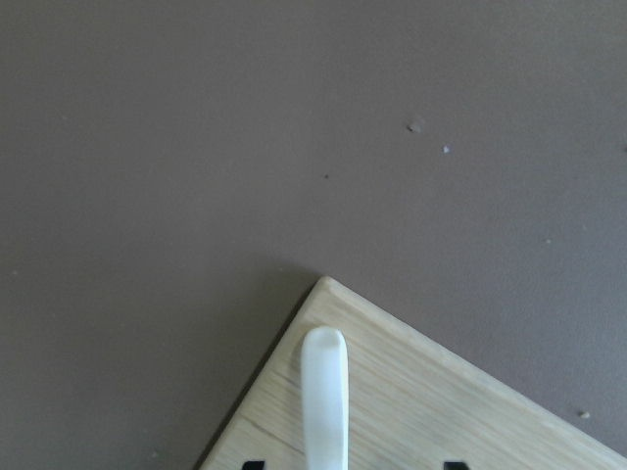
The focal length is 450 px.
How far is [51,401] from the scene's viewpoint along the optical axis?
20.5cm

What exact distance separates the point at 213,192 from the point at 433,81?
10.1 centimetres

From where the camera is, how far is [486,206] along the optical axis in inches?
7.31

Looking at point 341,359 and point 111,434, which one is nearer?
point 341,359

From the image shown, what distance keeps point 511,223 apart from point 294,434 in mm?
123

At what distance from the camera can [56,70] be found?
0.629ft

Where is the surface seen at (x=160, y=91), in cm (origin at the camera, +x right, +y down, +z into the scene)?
(-6.5, -6.0, 19.0)

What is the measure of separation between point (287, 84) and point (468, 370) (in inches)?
5.34

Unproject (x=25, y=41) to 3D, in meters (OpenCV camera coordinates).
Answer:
(-0.123, -0.082, 0.191)

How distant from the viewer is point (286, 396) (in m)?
0.179

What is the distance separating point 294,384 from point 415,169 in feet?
0.326

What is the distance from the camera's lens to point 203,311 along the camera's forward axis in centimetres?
19.7

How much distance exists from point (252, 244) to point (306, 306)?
37 mm

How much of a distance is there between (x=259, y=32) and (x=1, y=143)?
0.122m

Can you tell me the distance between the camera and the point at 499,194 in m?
0.185

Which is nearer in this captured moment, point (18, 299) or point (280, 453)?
point (280, 453)

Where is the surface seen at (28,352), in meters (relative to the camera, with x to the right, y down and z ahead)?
(-0.129, 0.054, 0.204)

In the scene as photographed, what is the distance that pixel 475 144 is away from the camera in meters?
0.184

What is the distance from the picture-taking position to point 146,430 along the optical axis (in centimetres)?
20.3

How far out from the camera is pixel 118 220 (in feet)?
0.642
